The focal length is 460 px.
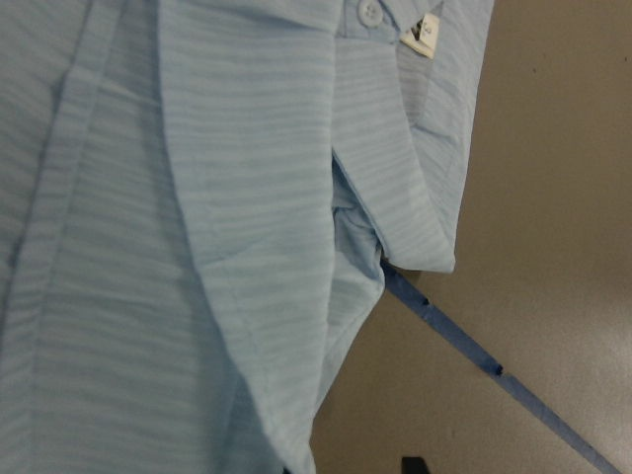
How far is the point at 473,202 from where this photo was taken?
0.25 m

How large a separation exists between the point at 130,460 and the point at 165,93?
106 millimetres

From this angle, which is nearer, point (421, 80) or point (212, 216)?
point (212, 216)

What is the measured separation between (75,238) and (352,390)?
0.12 meters

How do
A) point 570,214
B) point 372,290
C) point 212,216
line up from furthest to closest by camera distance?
point 570,214 → point 372,290 → point 212,216

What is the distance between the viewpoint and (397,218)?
0.19m

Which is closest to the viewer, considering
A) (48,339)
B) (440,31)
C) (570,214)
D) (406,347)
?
(48,339)

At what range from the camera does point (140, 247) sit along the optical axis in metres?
0.13

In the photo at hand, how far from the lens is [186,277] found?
0.14 m

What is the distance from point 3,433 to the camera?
0.363 feet

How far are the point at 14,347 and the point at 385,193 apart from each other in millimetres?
136

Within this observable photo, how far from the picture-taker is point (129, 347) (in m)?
0.13

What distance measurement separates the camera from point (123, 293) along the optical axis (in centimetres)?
12.6

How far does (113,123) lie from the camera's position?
0.423 feet

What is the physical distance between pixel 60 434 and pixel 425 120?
18.6 cm

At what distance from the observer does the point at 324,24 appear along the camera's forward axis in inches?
6.71

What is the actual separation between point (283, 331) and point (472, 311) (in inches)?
5.04

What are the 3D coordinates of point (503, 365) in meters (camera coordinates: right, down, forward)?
(0.104, 0.073, 0.256)

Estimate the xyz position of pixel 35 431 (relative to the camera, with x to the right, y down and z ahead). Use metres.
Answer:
(-0.071, 0.049, 0.114)

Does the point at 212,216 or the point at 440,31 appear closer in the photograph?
the point at 212,216

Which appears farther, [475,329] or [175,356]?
[475,329]

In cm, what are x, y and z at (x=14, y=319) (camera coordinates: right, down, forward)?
(-7.5, 2.1, 11.3)
